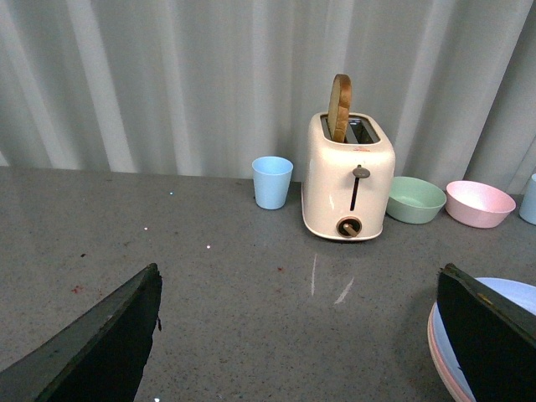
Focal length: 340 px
<question>What planar move lines the claw up with the light blue plate at (522,293), no forward motion?
a) left by 30.7 centimetres, then down by 23.0 centimetres b) left by 30.7 centimetres, then up by 23.0 centimetres c) right by 30.7 centimetres, then down by 23.0 centimetres d) right by 30.7 centimetres, then up by 23.0 centimetres</question>
<answer>c)</answer>
<question>How far ahead, along the approach direction, is the light blue plate at (522,293) from the gripper fingers?
a) 22.4 centimetres b) 13.9 centimetres c) 8.7 centimetres</question>
<answer>a)</answer>
